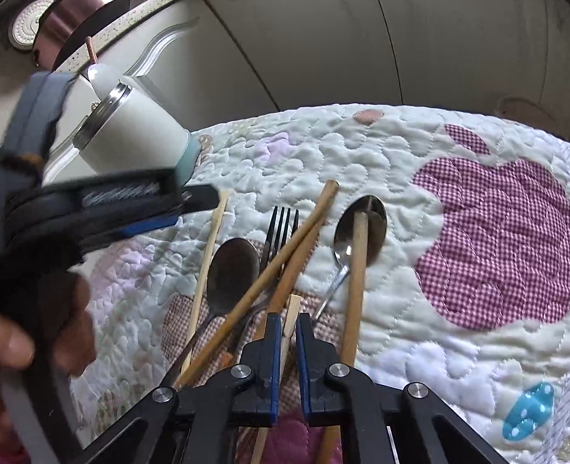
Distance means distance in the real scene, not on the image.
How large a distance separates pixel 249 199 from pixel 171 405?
6.08 inches

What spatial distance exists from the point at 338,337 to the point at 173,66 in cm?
67.4

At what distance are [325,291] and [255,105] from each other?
31.78 inches

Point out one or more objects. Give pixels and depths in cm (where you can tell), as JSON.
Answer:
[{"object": "dark spoon", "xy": [233, 269], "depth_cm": 15.9}, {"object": "black fork", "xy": [280, 228], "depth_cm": 16.3}, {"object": "thin light chopstick", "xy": [291, 315]}, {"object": "shiny spoon", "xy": [376, 230], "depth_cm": 13.3}]

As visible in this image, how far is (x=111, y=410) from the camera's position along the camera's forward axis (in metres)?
0.154

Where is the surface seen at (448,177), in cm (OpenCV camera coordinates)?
(10.2, -3.7, 13.3)

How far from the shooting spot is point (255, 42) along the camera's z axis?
0.630 metres

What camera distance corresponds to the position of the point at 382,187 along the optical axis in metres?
0.151

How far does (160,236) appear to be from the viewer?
0.225 meters

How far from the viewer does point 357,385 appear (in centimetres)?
6.6

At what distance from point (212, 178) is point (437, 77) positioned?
2.282 ft

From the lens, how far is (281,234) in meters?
0.160

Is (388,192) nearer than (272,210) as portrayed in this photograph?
Yes

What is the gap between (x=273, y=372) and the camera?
79 mm

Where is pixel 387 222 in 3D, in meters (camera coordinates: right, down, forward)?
(0.057, -0.006, 0.135)

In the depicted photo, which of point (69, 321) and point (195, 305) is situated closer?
point (69, 321)

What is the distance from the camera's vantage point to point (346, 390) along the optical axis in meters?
0.066

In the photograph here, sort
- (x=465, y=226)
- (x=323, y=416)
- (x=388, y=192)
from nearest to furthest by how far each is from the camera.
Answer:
(x=323, y=416) < (x=465, y=226) < (x=388, y=192)
